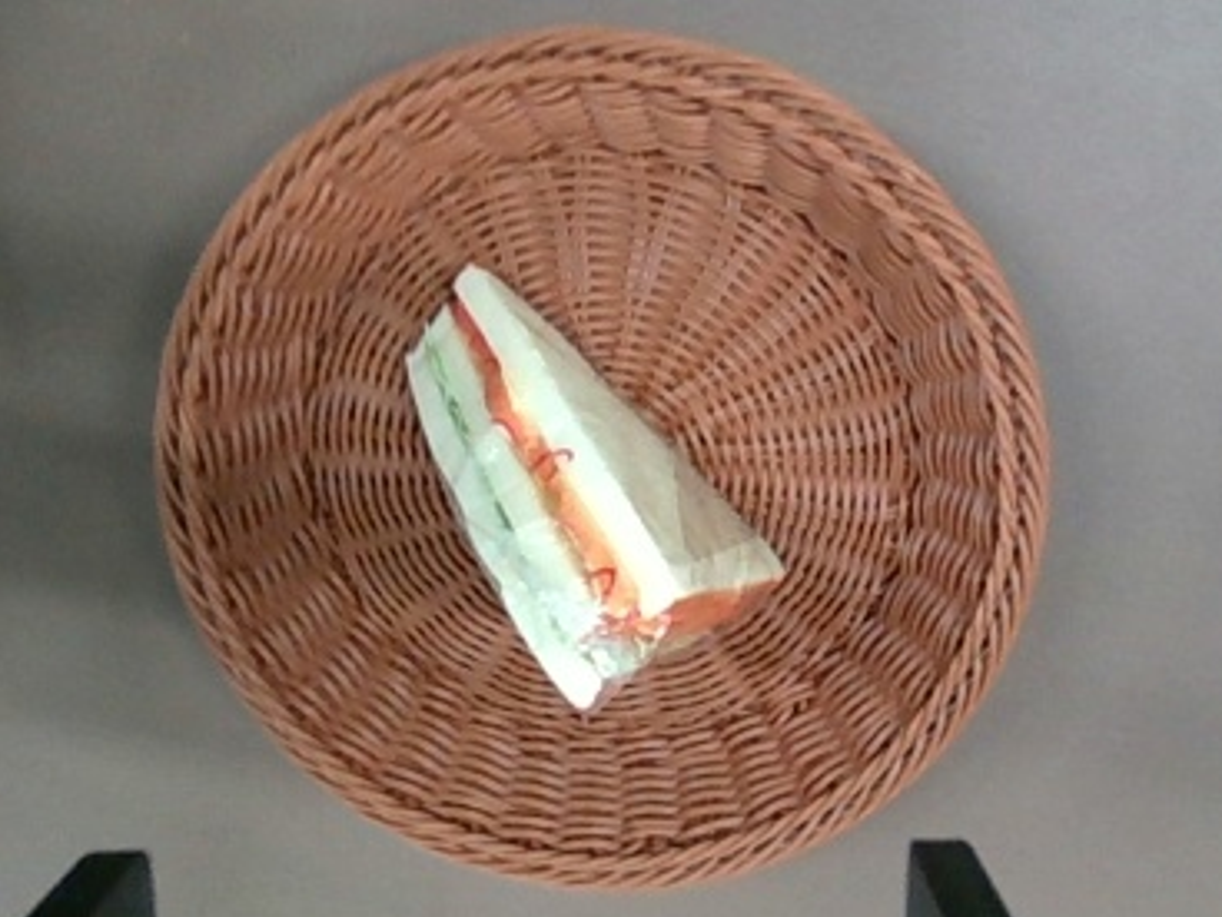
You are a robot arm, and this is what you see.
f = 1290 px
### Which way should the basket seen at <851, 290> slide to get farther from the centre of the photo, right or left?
right

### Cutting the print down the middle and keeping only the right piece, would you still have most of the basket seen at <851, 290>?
yes

